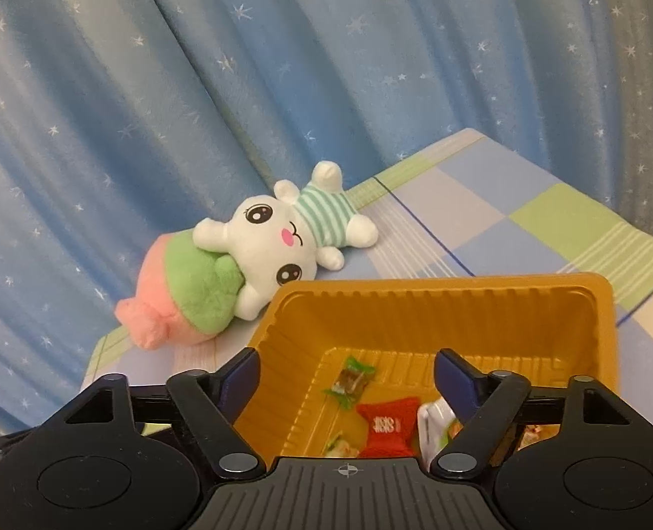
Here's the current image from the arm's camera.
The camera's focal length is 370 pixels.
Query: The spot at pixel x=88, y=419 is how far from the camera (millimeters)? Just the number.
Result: 69
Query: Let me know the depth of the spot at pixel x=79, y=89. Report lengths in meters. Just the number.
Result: 0.496
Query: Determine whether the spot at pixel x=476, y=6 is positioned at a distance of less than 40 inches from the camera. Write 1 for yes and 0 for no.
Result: 1
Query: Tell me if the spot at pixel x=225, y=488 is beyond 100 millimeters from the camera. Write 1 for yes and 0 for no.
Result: 0
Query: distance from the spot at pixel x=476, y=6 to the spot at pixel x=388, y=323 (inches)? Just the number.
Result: 24.0
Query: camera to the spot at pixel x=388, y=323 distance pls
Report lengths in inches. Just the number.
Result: 11.7
